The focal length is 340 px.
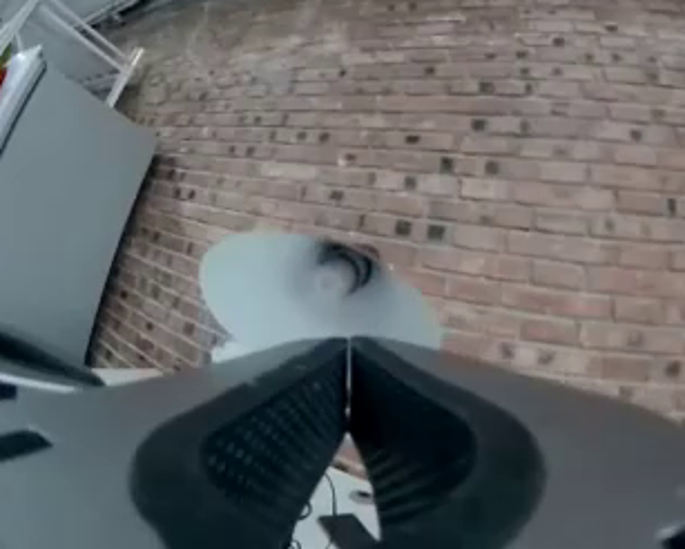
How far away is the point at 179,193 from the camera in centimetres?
113.1

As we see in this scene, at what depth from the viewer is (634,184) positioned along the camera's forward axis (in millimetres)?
608

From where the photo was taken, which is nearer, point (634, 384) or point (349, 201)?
point (634, 384)

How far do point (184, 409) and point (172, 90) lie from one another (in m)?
1.660

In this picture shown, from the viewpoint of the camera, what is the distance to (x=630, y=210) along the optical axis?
2.009 ft

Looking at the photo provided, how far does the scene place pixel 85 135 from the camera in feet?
2.850

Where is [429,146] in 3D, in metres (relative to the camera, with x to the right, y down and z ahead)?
(0.228, -0.322, 0.808)

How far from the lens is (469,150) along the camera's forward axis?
30.19 inches

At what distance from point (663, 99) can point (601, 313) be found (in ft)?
1.885

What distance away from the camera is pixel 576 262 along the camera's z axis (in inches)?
25.77

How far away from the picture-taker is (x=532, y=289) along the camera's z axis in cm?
68.8

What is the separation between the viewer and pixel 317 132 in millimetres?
942

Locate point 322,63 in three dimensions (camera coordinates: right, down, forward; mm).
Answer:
(-74, -698, 978)

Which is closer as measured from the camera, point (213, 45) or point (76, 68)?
point (213, 45)

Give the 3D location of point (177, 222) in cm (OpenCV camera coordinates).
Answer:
(-57.3, -15.7, 111.0)

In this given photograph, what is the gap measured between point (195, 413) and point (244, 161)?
3.548ft

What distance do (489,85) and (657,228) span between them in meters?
0.550

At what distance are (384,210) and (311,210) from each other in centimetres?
20.8

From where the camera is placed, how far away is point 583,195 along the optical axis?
0.655 m

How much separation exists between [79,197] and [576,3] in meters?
1.712

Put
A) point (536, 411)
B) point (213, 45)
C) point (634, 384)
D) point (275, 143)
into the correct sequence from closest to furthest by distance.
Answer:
point (536, 411) → point (634, 384) → point (275, 143) → point (213, 45)

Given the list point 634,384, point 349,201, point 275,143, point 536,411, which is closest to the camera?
point 536,411

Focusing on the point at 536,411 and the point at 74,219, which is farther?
the point at 74,219
